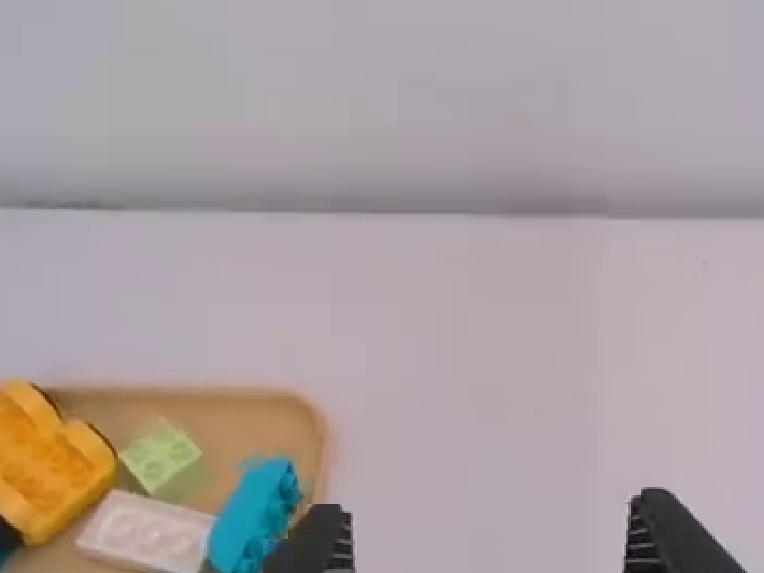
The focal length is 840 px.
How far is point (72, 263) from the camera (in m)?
0.57
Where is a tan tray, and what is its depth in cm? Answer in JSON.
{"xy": [222, 414], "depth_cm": 47.4}
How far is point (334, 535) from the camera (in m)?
0.08
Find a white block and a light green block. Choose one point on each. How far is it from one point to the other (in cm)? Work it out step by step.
White block: pixel (149, 535), depth ~ 40.7 cm
Light green block: pixel (162, 457), depth ~ 43.3 cm
Gap across the image ~ 3.1 cm
Depth gap = 43.3 - 40.7 = 2.6 cm
Total distance = sqrt(gap across the image**2 + depth gap**2) = sqrt(3.1**2 + 2.6**2) = 4.0 cm
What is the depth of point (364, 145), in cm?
60.7
